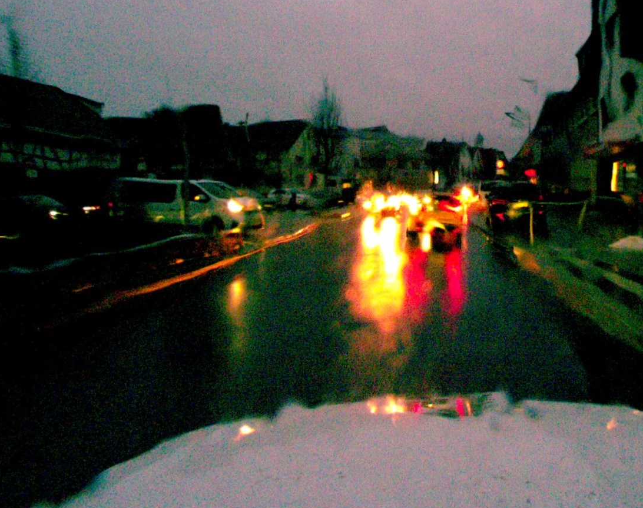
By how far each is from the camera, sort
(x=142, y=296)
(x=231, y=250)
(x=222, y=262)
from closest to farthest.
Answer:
(x=142, y=296) < (x=222, y=262) < (x=231, y=250)

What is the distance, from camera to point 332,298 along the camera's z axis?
8.15 metres

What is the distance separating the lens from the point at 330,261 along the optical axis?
12681 mm

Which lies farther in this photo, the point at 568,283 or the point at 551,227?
the point at 551,227

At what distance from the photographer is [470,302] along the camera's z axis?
7474 millimetres

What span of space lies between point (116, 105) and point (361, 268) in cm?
2505

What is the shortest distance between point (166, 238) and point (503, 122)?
124 ft

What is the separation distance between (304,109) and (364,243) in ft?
64.2

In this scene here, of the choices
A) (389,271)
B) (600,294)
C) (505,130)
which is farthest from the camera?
(505,130)

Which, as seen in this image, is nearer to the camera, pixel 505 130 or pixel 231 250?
pixel 231 250

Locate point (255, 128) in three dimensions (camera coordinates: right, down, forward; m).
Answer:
(-7.47, -14.92, 70.49)

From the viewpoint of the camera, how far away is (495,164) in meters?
45.4

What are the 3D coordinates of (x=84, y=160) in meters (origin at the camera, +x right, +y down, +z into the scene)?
(-17.85, -7.43, 48.90)

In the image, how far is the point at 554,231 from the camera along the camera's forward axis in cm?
1768

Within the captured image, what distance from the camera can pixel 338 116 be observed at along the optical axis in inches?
1332

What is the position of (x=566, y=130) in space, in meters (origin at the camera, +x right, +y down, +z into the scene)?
(16.72, -8.15, 35.99)

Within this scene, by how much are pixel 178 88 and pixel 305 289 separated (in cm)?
2612

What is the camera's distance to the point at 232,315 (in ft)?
24.7

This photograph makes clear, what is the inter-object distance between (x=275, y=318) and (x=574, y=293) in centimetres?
391

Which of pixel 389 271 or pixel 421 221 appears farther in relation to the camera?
pixel 421 221

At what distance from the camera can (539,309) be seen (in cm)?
695

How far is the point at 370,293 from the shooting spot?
27.3 ft

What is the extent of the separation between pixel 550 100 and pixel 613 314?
58.1 meters
